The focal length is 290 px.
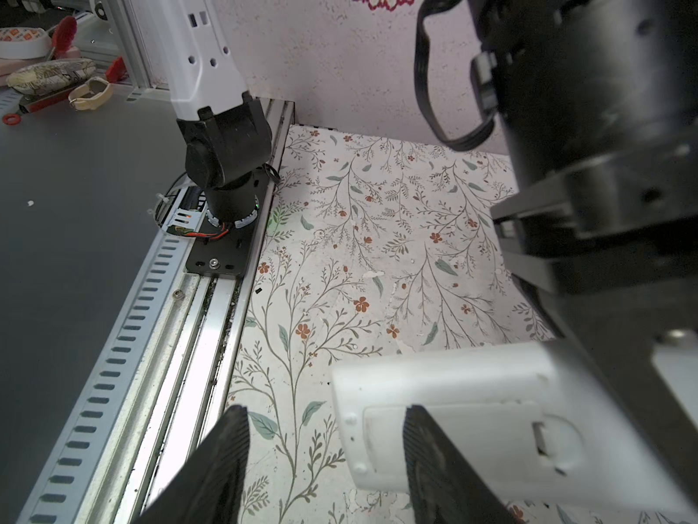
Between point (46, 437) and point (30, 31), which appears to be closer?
point (46, 437)

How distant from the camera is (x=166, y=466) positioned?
0.778 feet

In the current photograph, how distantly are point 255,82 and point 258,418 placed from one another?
57.0 cm

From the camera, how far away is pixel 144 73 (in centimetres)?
52.5

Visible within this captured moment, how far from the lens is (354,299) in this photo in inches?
14.11

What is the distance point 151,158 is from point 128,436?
369mm

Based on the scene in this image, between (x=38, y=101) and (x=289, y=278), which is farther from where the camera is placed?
(x=38, y=101)

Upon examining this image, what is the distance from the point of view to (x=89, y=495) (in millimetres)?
217

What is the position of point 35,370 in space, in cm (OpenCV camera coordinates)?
(-29.4, 9.5, 25.4)

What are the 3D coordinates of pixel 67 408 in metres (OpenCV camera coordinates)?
(-0.250, 0.122, 0.243)

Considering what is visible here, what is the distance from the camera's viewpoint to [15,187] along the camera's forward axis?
358mm

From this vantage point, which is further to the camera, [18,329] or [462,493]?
[18,329]

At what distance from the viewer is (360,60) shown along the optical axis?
1.785ft

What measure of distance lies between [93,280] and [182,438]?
200 millimetres

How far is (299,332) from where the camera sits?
323 millimetres

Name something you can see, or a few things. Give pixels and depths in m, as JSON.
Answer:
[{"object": "tape roll", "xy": [15, 40], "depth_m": 0.486}]

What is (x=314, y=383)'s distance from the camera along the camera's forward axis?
11.68 inches

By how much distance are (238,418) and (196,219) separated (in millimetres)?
361
